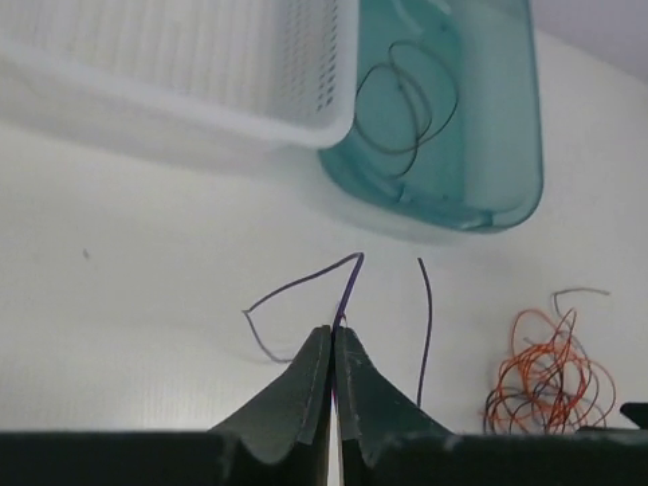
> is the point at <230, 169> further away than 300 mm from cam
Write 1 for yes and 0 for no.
1
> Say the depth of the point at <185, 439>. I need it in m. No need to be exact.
It's roughly 0.03 m from the lens.
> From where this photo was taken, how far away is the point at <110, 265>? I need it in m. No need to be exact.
Looks like 0.40 m.
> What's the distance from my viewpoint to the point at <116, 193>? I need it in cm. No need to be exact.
The depth is 42 cm.
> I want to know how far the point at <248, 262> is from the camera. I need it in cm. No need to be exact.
I'd say 46 cm.
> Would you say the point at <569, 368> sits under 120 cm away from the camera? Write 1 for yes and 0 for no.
1
